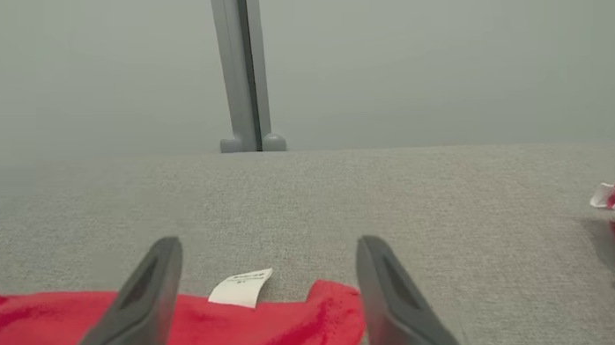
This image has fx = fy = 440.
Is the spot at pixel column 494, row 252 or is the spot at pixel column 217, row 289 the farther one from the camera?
spot at pixel column 494, row 252
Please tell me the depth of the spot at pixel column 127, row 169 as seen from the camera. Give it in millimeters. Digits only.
384
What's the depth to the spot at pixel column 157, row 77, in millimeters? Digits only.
701
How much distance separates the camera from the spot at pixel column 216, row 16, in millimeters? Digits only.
655
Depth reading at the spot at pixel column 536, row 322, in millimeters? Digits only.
213
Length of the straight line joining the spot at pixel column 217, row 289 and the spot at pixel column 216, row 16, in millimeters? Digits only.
532
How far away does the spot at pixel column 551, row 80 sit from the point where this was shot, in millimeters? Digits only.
676
